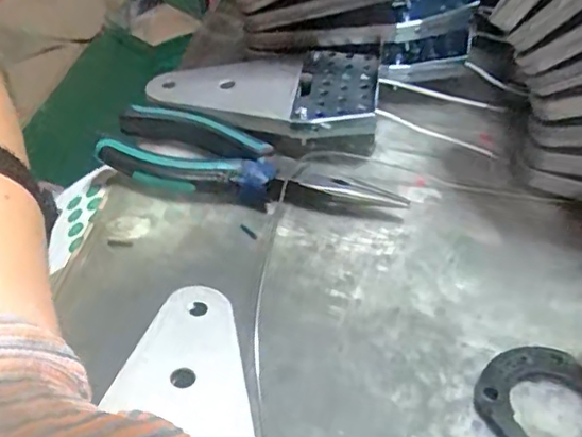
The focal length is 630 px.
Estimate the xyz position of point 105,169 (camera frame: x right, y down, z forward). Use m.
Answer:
(-0.104, -0.027, 0.345)

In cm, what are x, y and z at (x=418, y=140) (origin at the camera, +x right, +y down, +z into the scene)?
(7.1, -4.3, 36.9)

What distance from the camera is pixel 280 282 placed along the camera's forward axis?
296 mm

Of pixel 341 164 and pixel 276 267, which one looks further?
pixel 341 164

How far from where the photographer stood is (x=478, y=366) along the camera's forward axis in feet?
0.901

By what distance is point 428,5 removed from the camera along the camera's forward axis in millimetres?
370

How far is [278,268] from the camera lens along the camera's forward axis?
0.988ft

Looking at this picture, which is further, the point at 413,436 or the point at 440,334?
the point at 440,334

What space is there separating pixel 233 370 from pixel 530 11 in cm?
21.1

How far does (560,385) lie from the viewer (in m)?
0.271

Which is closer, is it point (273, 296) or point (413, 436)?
point (413, 436)

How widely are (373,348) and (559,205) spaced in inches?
5.49

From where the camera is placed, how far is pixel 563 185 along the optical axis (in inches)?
13.63

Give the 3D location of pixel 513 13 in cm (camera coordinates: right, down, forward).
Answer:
(10.3, -9.6, 31.5)

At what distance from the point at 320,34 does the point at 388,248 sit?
0.478ft

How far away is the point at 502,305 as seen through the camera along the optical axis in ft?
0.980

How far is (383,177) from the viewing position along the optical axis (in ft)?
1.155

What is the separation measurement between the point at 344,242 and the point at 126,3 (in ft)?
5.863

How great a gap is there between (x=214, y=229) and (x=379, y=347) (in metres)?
0.099

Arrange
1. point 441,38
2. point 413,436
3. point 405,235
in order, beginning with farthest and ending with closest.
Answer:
point 441,38 > point 405,235 > point 413,436

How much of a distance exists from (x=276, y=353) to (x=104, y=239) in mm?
101

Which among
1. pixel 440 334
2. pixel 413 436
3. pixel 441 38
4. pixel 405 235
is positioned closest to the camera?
pixel 413 436

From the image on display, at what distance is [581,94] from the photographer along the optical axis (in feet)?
1.052
